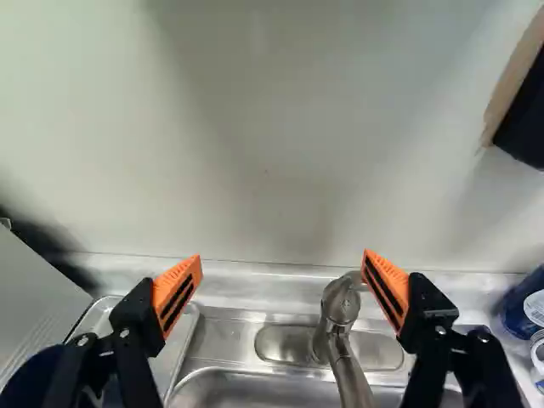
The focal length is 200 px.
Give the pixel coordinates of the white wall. (256, 153)
